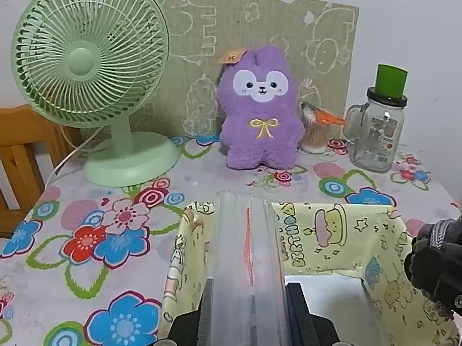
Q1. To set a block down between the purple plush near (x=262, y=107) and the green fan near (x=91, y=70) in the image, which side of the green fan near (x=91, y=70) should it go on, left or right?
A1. right

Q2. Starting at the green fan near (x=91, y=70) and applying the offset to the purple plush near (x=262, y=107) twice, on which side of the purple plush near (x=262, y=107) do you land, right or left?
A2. right

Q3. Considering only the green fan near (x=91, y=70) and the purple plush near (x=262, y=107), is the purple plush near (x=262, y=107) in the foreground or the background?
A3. the background

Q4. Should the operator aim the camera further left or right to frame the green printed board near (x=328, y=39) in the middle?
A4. right

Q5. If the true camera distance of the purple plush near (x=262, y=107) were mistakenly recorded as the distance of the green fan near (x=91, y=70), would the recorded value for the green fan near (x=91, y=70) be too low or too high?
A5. too high

